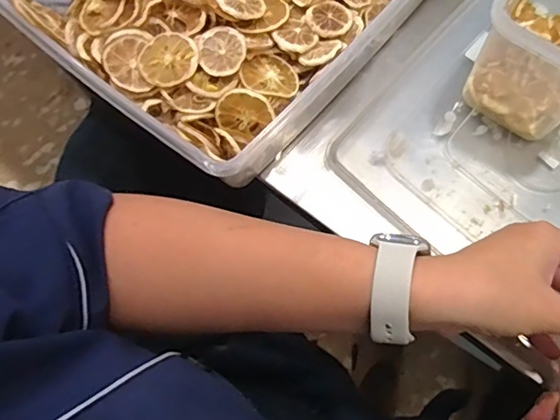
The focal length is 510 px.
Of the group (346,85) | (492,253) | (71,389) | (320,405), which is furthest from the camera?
(320,405)

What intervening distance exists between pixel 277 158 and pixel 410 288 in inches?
7.08

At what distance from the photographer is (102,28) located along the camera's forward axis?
0.408 m

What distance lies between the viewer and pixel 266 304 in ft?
1.011

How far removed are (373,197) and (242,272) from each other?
139 millimetres

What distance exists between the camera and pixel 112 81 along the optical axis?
39.2 cm

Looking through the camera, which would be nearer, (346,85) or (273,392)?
(346,85)

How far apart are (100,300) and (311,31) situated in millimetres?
256

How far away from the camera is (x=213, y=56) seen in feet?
1.292

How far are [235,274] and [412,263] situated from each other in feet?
0.335

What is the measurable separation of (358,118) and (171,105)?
148 mm

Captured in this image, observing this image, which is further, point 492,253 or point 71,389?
point 492,253

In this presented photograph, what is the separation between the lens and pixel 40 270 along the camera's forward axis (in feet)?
0.944

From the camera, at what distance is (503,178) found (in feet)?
1.280

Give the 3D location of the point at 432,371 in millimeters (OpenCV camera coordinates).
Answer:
(320, 331, 1043)

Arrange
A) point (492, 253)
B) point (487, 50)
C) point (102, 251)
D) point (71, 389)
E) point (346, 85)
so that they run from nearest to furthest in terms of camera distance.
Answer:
point (71, 389), point (492, 253), point (102, 251), point (487, 50), point (346, 85)

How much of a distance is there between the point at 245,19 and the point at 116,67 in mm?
106

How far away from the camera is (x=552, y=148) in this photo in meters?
0.390

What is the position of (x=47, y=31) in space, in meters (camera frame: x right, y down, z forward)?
(-0.172, -0.138, 0.408)

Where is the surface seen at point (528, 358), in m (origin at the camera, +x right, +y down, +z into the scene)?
(0.181, 0.108, 0.354)

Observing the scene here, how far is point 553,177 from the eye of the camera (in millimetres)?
385

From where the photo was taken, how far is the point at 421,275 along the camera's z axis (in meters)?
0.281
